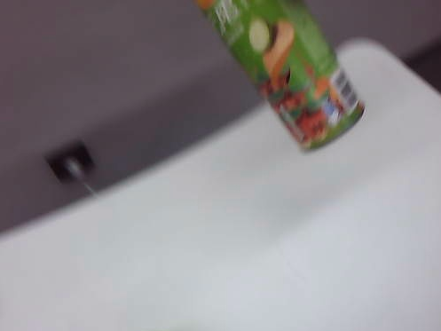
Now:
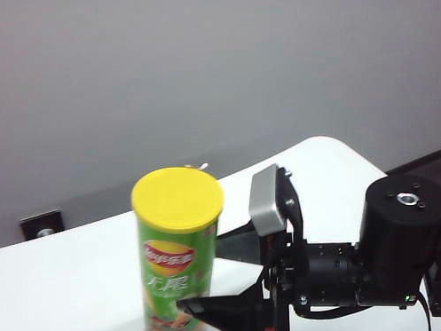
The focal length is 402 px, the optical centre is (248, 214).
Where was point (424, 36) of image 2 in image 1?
out of view
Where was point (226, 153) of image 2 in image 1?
hidden
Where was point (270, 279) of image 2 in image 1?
moved
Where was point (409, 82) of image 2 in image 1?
out of view
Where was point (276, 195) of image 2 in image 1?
moved
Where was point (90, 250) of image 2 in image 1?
[133, 216]
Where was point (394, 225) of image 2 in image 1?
moved
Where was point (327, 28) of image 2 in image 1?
out of view
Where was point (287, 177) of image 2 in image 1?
moved
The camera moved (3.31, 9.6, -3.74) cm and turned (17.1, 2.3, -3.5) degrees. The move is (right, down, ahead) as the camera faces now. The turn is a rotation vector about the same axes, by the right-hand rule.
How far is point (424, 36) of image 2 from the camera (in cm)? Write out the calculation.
Match in image 1: out of view, so can't triangulate
Depth: about 119.4 cm
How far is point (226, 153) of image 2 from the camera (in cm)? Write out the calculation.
Match in image 1: hidden, so can't triangulate
Depth: about 111.5 cm
